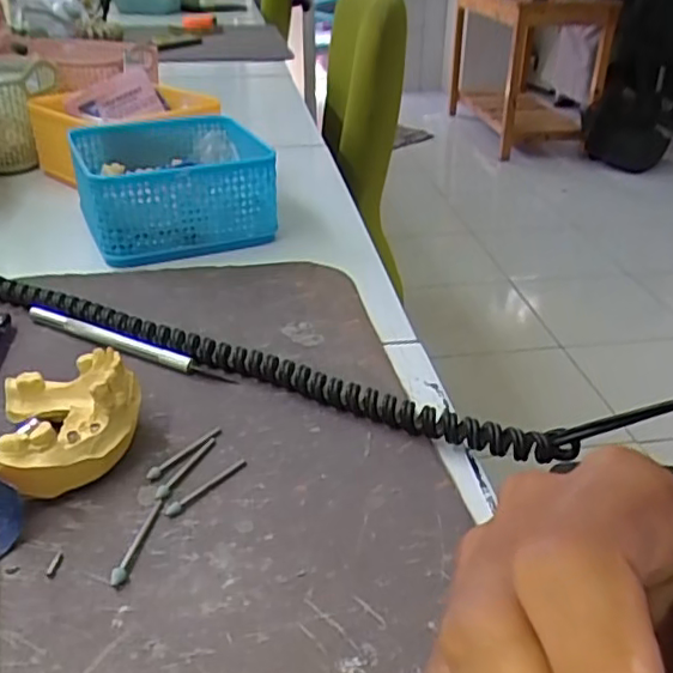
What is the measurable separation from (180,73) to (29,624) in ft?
3.319

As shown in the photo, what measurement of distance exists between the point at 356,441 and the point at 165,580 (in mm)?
104

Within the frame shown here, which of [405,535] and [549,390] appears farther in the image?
[549,390]

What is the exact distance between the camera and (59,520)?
269mm

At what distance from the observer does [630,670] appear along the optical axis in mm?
107

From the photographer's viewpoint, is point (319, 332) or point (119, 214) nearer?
point (319, 332)

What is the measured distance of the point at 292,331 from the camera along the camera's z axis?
0.398 metres

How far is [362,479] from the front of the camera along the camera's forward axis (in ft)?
0.953

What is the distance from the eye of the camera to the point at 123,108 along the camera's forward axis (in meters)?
0.642

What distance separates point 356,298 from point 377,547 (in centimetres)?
20.0

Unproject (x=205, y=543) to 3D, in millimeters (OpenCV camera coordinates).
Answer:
(-49, 78, 259)

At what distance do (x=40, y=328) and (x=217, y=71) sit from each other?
0.815 m

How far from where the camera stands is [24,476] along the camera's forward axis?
262 millimetres

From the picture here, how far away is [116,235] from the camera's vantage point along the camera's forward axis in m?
0.457

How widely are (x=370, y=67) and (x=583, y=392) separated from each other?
48.88 inches

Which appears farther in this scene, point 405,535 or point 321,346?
point 321,346

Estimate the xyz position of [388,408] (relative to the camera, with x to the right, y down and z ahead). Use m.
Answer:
(0.024, 0.033, 0.318)

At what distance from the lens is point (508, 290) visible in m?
2.465

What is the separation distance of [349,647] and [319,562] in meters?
0.036

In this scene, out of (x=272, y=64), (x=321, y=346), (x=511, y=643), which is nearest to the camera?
(x=511, y=643)

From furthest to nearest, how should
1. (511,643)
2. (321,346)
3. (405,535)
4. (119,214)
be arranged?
(119,214) → (321,346) → (405,535) → (511,643)

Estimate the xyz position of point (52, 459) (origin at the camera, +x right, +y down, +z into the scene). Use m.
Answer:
(-0.110, 0.048, 0.268)

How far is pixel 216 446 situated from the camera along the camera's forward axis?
30.7 cm
